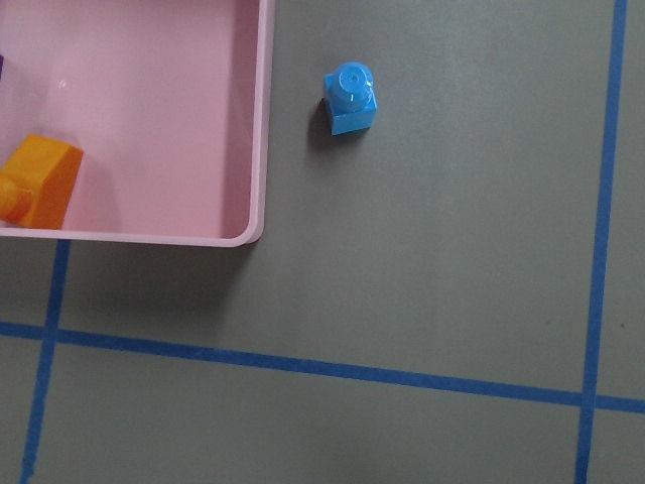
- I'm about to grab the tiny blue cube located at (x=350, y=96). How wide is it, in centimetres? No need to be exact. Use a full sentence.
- Side to side, the width of the tiny blue cube located at (x=350, y=96) is about 3 cm.
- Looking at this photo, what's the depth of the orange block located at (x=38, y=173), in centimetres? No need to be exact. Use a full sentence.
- Along the camera's viewing axis, the orange block located at (x=38, y=173) is 31 cm out.
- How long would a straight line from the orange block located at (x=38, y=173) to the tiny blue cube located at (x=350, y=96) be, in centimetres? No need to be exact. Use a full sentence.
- A string stretched from the orange block located at (x=38, y=173) to the tiny blue cube located at (x=350, y=96) would measure 21 cm.
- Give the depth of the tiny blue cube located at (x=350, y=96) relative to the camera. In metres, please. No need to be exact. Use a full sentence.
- In camera coordinates, the tiny blue cube located at (x=350, y=96) has a depth of 0.30 m.
